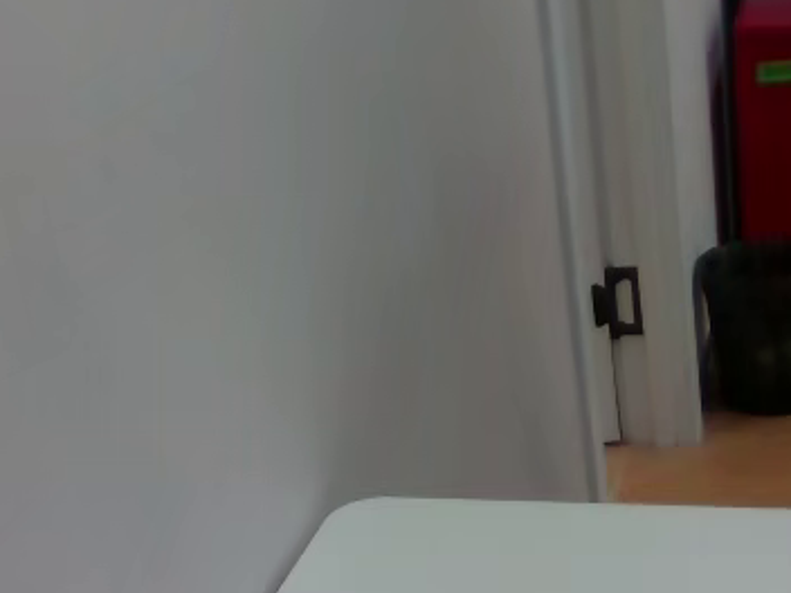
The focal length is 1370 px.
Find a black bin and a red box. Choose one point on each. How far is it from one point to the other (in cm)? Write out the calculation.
Black bin: pixel (771, 329), depth ≈ 237.2 cm
Red box: pixel (789, 102), depth ≈ 265.4 cm
Gap across the image ≈ 45.8 cm
Depth gap = 265.4 - 237.2 = 28.2 cm
Straight-line distance = √(gap across the image² + depth gap²) = √(45.8² + 28.2²) = 53.8 cm
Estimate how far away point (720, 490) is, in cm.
225.8
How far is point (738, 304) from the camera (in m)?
2.382
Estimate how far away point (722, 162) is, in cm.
274.9
